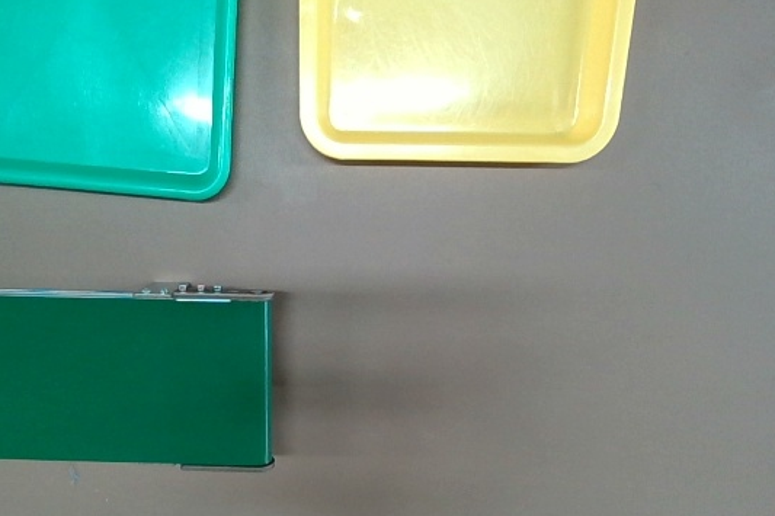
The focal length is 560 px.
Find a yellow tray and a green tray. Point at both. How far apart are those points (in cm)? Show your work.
Yellow tray: pixel (438, 73), depth ~ 47.9 cm
Green tray: pixel (96, 87), depth ~ 48.5 cm
Difference across the image ~ 29.6 cm
Depth difference = 48.5 - 47.9 = 0.6 cm
Total distance = sqrt(difference across the image**2 + depth difference**2) = sqrt(29.6**2 + 0.6**2) = 29.6 cm
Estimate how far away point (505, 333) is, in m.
0.538
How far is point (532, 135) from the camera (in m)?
0.488
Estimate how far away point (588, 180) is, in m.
0.502
